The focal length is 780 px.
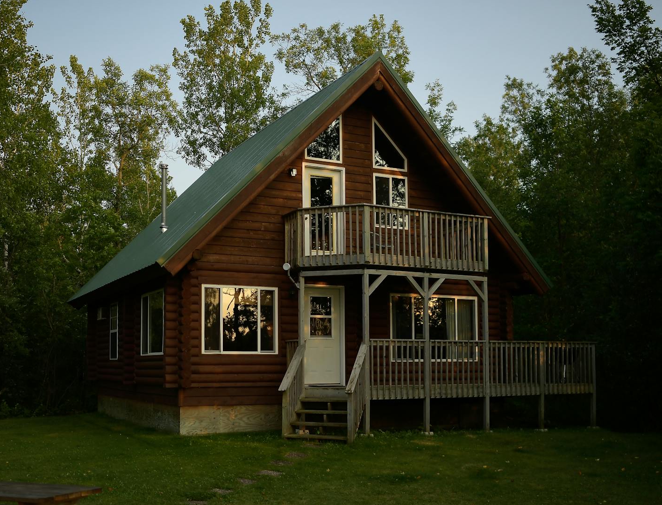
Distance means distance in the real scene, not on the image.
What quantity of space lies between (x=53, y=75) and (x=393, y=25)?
1742 cm

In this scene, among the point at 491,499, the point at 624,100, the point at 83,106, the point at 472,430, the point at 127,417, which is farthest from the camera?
the point at 83,106

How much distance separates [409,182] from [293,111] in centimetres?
462

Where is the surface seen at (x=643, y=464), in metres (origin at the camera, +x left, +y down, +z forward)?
(-5.60, 3.80, 14.04)

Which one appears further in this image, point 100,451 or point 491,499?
point 100,451

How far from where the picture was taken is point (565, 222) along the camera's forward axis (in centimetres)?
2888

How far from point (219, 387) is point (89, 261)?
16.1m

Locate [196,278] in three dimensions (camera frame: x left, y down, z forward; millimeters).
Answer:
(3056, 599, 17796)

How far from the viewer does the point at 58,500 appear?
307 inches

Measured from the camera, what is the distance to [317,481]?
12257 millimetres

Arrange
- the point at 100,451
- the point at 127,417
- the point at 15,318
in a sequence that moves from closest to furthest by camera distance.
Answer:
the point at 100,451 → the point at 127,417 → the point at 15,318

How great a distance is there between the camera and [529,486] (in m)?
12.0

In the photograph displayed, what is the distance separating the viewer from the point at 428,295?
1817 cm

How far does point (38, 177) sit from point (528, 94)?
29.0 metres

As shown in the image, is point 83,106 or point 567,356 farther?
point 83,106

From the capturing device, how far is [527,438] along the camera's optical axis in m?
17.3

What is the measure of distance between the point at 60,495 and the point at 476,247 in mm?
13333

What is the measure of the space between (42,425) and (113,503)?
498 inches

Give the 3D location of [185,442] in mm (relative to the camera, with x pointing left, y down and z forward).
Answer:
(3002, 3911, 16139)

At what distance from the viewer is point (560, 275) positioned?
28909 mm

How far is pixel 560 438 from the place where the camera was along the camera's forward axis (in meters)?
17.4

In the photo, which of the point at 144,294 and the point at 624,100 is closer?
the point at 144,294

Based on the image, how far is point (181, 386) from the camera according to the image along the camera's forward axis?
1747cm
